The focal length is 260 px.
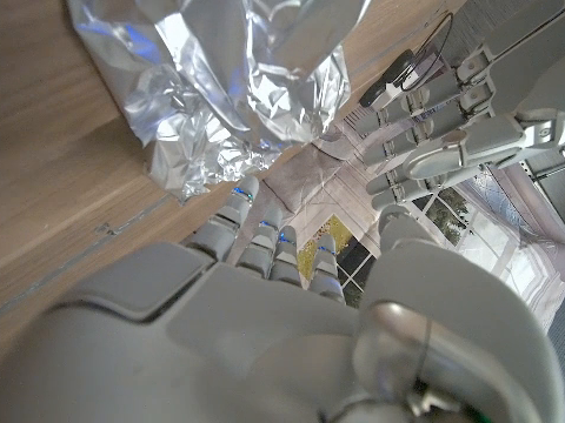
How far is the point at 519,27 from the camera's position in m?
0.167

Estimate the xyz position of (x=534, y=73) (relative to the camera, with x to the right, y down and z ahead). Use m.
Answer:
(0.166, -0.084, 0.159)

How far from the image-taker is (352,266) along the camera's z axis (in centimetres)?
59.5

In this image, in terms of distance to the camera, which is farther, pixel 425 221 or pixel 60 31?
pixel 425 221

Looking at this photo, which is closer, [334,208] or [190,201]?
[190,201]

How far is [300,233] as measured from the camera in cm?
61.1

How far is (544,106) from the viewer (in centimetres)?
13.2

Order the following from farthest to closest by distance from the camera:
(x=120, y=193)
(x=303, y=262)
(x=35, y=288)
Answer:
(x=303, y=262) → (x=35, y=288) → (x=120, y=193)

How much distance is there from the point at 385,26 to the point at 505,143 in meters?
0.284

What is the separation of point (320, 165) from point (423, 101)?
44.8cm

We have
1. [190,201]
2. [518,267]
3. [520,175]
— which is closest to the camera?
[190,201]

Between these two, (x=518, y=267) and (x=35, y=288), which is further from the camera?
(x=518, y=267)

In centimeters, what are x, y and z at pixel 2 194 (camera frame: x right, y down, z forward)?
(-14.3, -0.8, 15.1)

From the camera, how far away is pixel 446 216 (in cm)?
68.0

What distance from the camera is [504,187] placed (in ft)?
2.739

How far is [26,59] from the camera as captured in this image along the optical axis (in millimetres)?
107

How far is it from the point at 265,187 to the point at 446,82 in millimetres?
457

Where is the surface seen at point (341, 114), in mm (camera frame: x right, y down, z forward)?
(151, -224, 650)

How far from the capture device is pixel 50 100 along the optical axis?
12.6 cm

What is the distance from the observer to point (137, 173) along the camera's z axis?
223mm

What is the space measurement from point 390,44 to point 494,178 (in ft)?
2.282

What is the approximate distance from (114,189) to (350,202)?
1.683ft

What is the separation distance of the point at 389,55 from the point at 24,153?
22.23 inches
